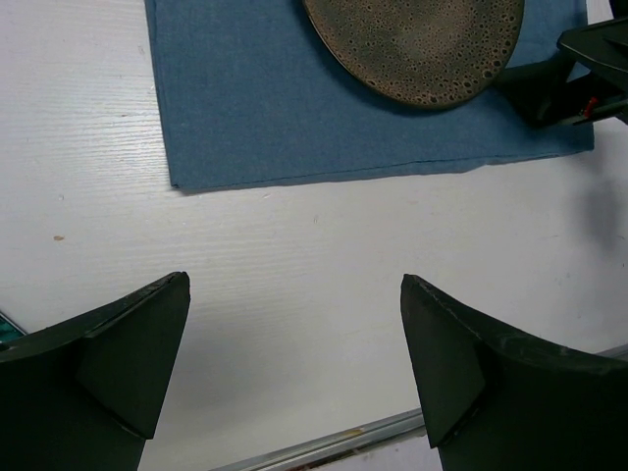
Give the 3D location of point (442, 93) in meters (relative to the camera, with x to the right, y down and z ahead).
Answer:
(0.127, -0.137, 0.359)

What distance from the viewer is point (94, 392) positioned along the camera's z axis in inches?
3.39

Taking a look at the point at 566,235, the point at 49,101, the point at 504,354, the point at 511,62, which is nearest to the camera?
the point at 504,354

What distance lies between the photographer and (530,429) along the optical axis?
2.47 inches

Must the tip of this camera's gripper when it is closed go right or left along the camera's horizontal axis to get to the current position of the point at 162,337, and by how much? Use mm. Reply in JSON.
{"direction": "left", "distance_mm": 41}

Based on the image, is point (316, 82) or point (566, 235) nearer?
point (316, 82)

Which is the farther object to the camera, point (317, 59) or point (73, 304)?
point (317, 59)

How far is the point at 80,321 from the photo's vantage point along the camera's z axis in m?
0.095

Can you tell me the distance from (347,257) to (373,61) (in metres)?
0.177

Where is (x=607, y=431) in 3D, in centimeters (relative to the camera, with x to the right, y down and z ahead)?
(4.0, 2.5, 5.0)

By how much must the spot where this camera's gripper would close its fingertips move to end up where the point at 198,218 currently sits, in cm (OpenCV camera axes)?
(-8.1, -3.4, 16.0)

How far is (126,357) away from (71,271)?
0.725 ft

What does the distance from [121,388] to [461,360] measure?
85 millimetres

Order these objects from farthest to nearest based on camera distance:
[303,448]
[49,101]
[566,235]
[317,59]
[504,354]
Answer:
[566,235]
[303,448]
[317,59]
[49,101]
[504,354]

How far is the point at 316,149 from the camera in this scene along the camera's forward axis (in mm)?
335

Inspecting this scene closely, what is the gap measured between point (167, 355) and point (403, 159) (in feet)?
0.967

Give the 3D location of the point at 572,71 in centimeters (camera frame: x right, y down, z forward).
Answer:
(27.4, -17.3, 39.2)

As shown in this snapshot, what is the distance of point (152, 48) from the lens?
0.952 feet

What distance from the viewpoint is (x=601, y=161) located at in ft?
1.520

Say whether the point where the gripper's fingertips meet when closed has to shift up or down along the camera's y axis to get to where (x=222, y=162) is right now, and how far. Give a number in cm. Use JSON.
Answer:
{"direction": "up", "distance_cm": 7.8}

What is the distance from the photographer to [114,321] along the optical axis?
0.312 ft

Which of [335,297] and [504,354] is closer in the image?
[504,354]

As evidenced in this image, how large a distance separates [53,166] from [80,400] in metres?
0.250

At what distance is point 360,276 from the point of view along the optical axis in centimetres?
36.2

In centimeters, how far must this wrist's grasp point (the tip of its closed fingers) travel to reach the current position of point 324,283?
20.3

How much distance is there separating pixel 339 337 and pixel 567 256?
0.999 ft

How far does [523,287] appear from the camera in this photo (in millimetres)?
432
